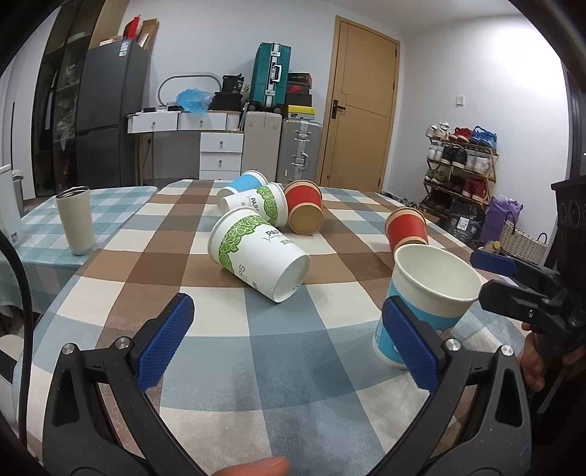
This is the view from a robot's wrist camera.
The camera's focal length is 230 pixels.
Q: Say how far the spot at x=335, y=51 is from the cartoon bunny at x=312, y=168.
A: no cartoon bunny visible
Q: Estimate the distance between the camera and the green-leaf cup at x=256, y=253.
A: 22 centimeters
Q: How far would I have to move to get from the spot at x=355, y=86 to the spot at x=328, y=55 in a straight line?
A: 52 centimeters
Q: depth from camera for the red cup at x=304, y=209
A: 38 centimeters
